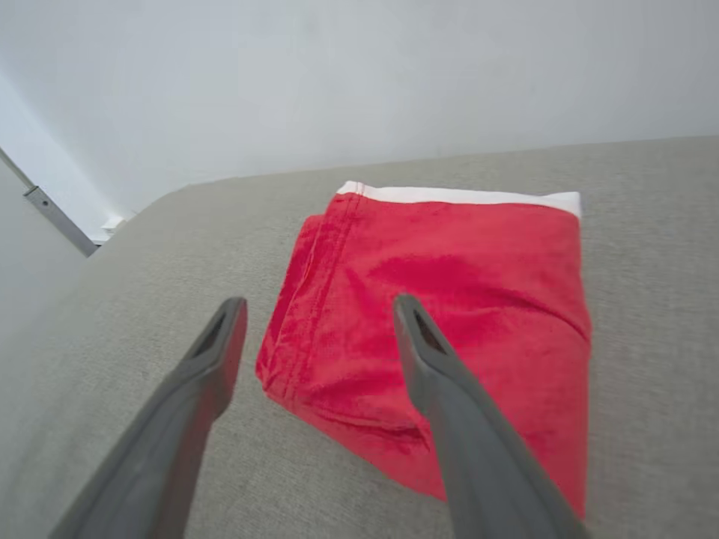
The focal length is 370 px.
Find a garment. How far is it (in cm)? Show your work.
Pixel: (475, 249)
Edges: (264, 338), (589, 354)
Apparent size = √((589 − 264)² + (354 − 338)²) = 325 px
Real size ≈ 16.1 cm
Depth = focal length × real size ÷ apparent size = 370 × 16.1 ÷ 325 = 18.3 cm
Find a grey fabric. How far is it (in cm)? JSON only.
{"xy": [698, 221], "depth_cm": 20.7}
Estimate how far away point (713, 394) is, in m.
0.147
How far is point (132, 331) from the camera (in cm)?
35.3
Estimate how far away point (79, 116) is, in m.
0.872
